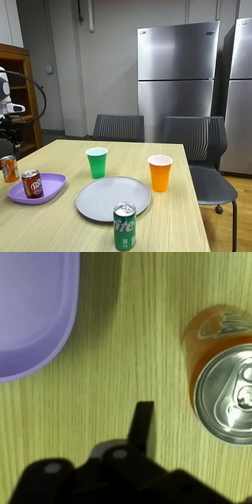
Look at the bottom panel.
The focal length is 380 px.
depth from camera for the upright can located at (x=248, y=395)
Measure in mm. 176 mm
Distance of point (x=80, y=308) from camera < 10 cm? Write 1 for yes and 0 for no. 0
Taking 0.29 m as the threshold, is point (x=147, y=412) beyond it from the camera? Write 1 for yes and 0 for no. 0
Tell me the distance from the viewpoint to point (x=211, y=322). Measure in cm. 22.2 cm
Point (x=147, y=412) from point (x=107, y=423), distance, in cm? 16.4 cm
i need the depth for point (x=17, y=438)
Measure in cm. 31.8 cm
